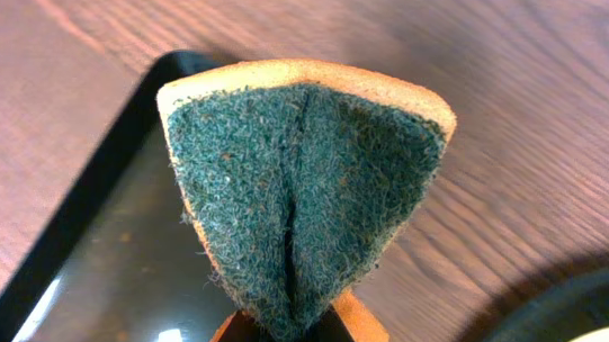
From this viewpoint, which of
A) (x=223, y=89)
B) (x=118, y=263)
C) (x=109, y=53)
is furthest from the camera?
(x=109, y=53)

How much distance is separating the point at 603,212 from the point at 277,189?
311 millimetres

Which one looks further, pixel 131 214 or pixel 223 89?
pixel 131 214

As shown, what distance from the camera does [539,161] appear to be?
284mm

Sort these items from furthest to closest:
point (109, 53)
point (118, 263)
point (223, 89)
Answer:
point (109, 53) → point (118, 263) → point (223, 89)

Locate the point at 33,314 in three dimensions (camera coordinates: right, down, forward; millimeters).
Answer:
(-194, 103, 249)

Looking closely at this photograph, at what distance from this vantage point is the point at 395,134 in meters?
0.062

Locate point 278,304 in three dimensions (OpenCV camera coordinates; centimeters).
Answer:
(-0.5, 2.5, 6.8)

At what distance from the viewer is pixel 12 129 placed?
27.3cm

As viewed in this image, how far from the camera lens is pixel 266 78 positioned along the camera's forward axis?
0.212 feet

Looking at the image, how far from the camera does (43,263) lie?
9.32 inches

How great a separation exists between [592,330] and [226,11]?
0.357 m

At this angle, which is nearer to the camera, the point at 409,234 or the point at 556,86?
the point at 409,234

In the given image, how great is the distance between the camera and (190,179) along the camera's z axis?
0.064 m

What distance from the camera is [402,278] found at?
267mm

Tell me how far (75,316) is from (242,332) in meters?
0.250

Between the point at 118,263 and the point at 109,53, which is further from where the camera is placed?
the point at 109,53

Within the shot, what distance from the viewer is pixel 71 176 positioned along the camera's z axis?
10.60 inches

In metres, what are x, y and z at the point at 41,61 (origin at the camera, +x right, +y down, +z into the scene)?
(-0.212, -0.089, 0.282)

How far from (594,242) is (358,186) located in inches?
11.68

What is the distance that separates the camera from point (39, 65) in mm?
282

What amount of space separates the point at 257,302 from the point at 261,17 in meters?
0.273
